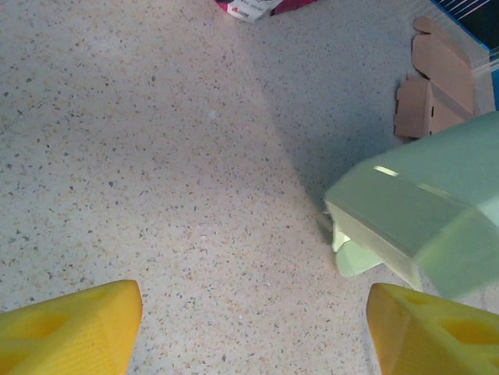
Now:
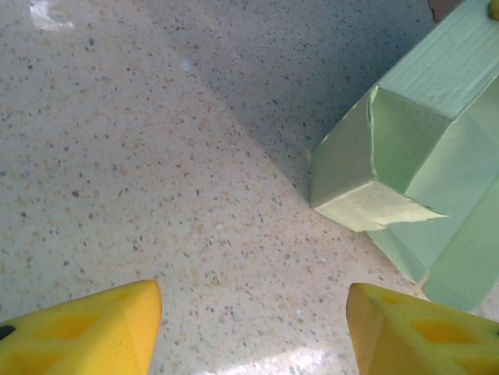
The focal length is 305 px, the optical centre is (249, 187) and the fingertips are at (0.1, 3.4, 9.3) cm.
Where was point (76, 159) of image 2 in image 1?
[118, 159]
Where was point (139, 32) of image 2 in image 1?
[188, 82]
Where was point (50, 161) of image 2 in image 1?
[100, 155]
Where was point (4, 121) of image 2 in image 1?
[78, 117]
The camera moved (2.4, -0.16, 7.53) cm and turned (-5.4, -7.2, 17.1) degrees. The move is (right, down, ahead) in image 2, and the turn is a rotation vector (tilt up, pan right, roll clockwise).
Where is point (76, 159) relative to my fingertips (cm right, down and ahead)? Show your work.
Same point in image 1: (118, 159)
Lens distortion: small
Without the rotation = (118, 159) rotated by (5.4, 7.2, -17.1) degrees = (154, 165)
Disparity in x = 154 - 76 = 78 px
Pixels from centre = 154 - 249 = -95 px
Depth = (focal length * move right - pixels from centre * move ahead) / disparity = (305 * 2.4 - (-95) * 7.53) / 78 = (732 - (-715.35)) / 78 = 1447.35 / 78 = 18.6 cm
Right of the camera: about -10.7 cm
Down from the camera: about -1.7 cm
Offset = (right, down, depth) - fingertips = (-10.7, -1.7, 18.6) - (0.1, 3.4, 9.3) = (-10.8, -5.1, 9.3) cm
Between the fingers? no
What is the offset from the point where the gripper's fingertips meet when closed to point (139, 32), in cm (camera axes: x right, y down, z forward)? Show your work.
Same point in image 1: (188, 82)
Lens distortion: small
Without the rotation = (188, 82) rotated by (5.4, 7.2, -17.1) degrees = (193, 70)
Disparity in x = 193 - 139 = 54 px
Pixels from centre = 193 - 249 = -56 px
Depth = (focal length * move right - pixels from centre * move ahead) / disparity = (305 * 2.4 - (-56) * 7.53) / 54 = (732 - (-421.68)) / 54 = 1153.68 / 54 = 21.4 cm
Right of the camera = (x - centre x) * depth / focal length = (139 - 249) * 21.4 / 305 = -7.7 cm
Down from the camera = (y - centre y) * depth / focal length = (32 - 187) * 21.4 / 305 = -10.9 cm
Offset = (right, down, depth) - fingertips = (-7.7, -10.9, 21.4) - (0.1, 3.4, 9.3) = (-7.8, -14.3, 12.1) cm
Between the fingers? no
